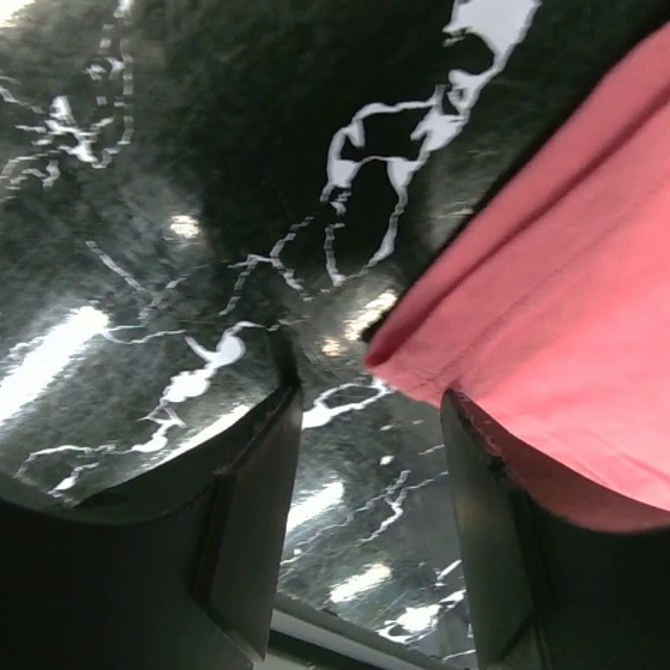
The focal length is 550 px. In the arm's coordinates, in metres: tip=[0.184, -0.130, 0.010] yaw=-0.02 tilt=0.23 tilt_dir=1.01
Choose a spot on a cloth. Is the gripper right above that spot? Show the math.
Cloth: pixel (625, 306)
Spot straight below the gripper: (366, 394)
Offset right in the image ≈ 0.066 m
Offset up in the image ≈ 0.027 m
Image right, in the arm's axes = (cos(yaw), sin(yaw)) = (cos(-0.02), sin(-0.02)) = (1.000, -0.020)
Image up, in the arm's axes = (-sin(yaw), cos(yaw)) = (0.020, 1.000)
Move = offset right * image right + offset up * image up = 0.066 * (1.000, -0.020) + 0.027 * (0.020, 1.000) = (0.067, 0.026) m
Goal = tip + move = (0.184, -0.130) + (0.067, 0.026) = (0.251, -0.104) m
Length of the move = sqrt(0.067^2 + 0.026^2) = 0.072 m
Lined up (within 0.02 m)? 0.072 >= 0.02, so no
